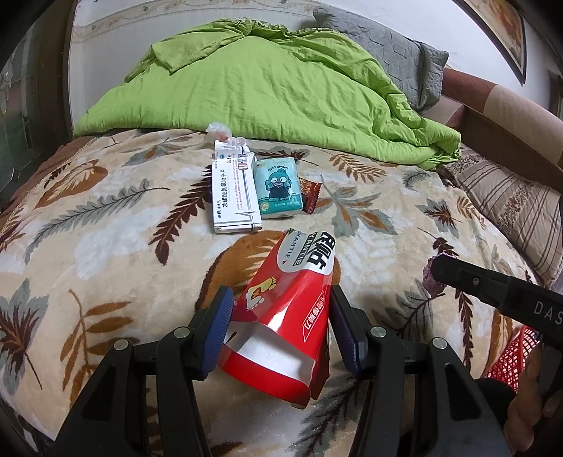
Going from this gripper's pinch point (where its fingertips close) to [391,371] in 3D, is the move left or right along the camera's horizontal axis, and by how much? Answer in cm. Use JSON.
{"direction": "right", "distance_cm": 3.7}

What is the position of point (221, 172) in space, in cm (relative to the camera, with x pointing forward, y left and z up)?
(25.0, 7.1, 7.5)

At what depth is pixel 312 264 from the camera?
0.102 meters

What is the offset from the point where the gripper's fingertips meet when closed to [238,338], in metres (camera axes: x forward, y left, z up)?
(-0.043, 0.019, -0.012)

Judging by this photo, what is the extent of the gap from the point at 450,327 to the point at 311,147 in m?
0.474

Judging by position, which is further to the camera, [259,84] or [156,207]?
[259,84]

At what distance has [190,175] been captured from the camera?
0.302 meters

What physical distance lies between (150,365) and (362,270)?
209 mm

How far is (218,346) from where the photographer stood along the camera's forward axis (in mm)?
80

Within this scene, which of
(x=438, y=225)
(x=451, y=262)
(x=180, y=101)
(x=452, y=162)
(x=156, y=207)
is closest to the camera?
(x=451, y=262)

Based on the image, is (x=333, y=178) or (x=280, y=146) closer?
(x=333, y=178)

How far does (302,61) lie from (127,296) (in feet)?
2.701

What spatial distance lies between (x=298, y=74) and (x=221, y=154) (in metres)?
0.495

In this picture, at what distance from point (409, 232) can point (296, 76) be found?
1.802ft

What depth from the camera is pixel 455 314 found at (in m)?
0.181

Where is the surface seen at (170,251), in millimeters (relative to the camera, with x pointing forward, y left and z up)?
(194, 108, -17)

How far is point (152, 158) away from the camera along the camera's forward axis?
1.111 feet

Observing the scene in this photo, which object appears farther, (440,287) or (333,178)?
(333,178)

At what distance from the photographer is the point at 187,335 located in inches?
2.92

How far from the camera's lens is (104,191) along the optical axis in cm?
25.1

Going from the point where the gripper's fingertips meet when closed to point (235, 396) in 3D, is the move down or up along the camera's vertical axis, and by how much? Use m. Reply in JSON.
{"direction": "down", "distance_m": 0.074}

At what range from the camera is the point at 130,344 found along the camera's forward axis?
6.4cm

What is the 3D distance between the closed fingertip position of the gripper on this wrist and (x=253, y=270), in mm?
72

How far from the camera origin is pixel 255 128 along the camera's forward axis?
475 millimetres

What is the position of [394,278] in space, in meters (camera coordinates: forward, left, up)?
(0.214, -0.127, -0.049)

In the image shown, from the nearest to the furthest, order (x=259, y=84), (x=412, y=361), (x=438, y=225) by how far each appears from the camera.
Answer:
1. (x=412, y=361)
2. (x=438, y=225)
3. (x=259, y=84)

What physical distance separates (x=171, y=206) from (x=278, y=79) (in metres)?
0.501
